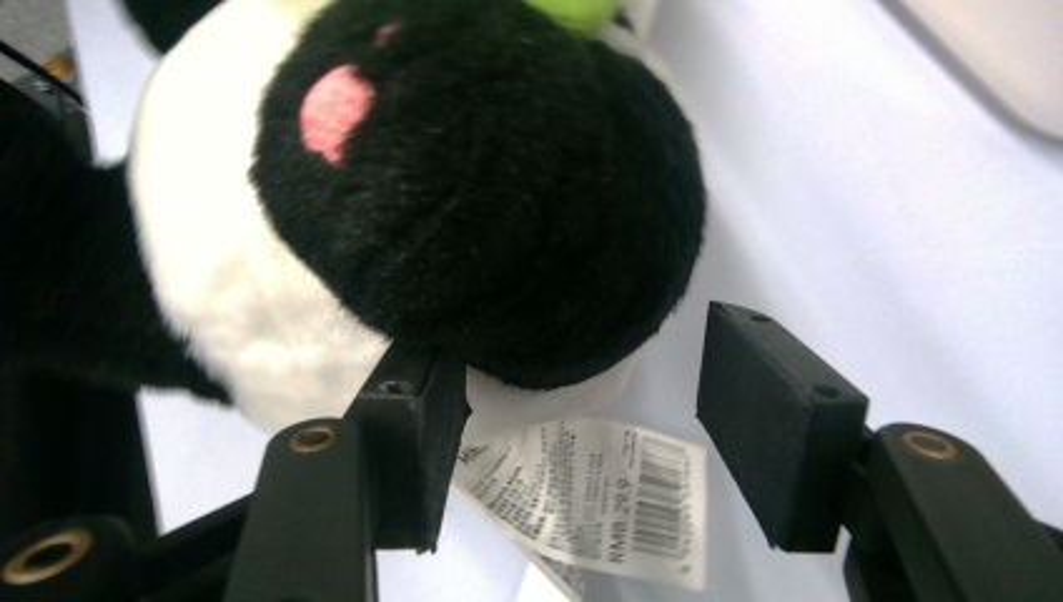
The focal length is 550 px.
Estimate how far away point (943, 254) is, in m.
0.173
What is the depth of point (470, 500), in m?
0.171
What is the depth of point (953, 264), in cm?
17.2
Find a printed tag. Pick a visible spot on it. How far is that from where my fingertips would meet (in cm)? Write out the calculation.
Where the fingertips would meet: at (574, 333), depth ≈ 11.2 cm
Printed tag: at (590, 495), depth ≈ 16.7 cm
Forward = object depth − fingertip depth = 16.7 − 11.2 = 5.5 cm
Right of the fingertips ≈ 0.9 cm
Down from the fingertips ≈ 5.3 cm
Straight-line distance = √(forward² + right² + down²) = √(5.5² + 0.9² + 5.3²) = 7.7 cm
